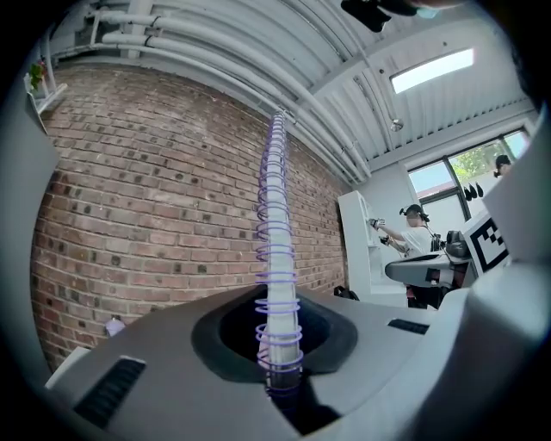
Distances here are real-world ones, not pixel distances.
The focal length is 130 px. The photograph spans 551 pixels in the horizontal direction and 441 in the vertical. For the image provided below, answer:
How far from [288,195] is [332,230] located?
710mm

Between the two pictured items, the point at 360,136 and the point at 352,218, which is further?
the point at 360,136

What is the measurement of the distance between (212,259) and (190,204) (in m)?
0.27

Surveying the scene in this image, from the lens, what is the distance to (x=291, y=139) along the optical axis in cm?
130.4

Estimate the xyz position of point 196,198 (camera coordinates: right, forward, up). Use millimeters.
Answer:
(-365, 564, 105)

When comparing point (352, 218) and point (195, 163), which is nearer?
point (195, 163)

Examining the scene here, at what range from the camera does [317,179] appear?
142.6 centimetres

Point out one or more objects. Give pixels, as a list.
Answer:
- purple spiral (276, 257)

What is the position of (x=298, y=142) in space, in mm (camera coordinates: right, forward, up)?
(292, 1389, 921)

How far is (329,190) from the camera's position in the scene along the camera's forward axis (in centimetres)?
157.1

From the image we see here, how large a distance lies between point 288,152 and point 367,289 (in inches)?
63.61

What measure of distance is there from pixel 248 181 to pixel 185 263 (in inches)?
22.56

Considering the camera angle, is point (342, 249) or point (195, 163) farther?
point (342, 249)

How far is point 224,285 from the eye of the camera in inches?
21.71

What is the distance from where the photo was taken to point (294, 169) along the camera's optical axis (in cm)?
117.2

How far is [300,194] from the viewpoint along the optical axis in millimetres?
1124

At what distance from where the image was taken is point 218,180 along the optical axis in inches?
25.88

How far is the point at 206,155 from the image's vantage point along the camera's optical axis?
638mm
